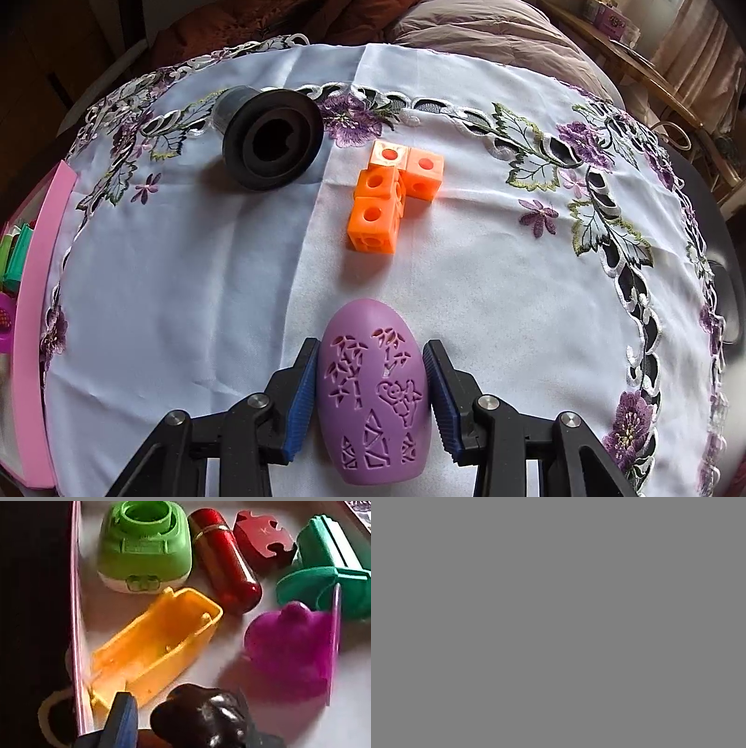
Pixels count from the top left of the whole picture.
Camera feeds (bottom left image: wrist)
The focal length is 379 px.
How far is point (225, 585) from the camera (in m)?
0.190
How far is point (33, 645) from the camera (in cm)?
17.7
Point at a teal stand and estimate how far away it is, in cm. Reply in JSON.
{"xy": [335, 574], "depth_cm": 17.8}
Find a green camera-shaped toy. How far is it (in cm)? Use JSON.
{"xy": [145, 546], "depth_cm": 17.9}
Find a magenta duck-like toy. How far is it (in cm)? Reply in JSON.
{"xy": [292, 653], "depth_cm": 15.5}
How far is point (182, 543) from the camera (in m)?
0.187
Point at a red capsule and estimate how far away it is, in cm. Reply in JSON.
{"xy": [225, 568], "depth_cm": 19.4}
